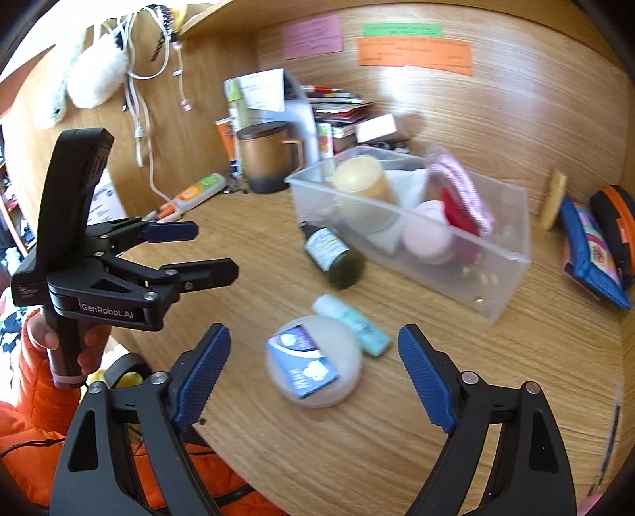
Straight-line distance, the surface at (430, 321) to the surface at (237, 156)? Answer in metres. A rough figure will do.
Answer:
Estimated: 0.49 m.
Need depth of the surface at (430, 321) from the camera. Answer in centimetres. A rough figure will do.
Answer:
The camera is 19 cm from the surface at (430, 321).
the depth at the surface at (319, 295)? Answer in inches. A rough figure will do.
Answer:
Around 9 in.
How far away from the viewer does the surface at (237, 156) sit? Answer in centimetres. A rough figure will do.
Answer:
Estimated at 48 cm.
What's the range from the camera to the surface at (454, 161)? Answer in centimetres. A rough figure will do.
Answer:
Looks like 21 cm.
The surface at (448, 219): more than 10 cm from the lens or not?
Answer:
Yes
